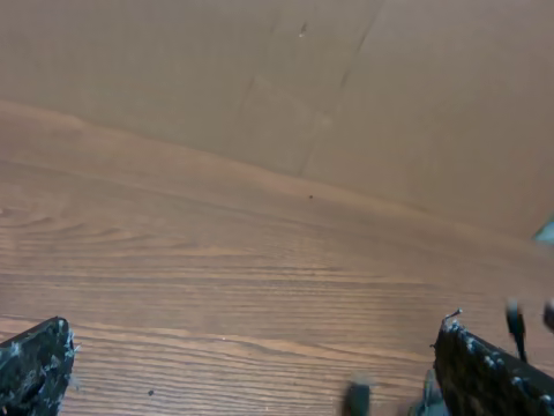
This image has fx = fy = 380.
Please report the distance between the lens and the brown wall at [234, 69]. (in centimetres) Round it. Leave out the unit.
57
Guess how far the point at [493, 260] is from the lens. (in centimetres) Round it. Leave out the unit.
72
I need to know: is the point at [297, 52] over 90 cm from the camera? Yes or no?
no
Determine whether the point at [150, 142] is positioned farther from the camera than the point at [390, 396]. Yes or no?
yes
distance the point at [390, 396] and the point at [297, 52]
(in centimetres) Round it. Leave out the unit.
48
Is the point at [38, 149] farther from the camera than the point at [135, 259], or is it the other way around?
point at [38, 149]
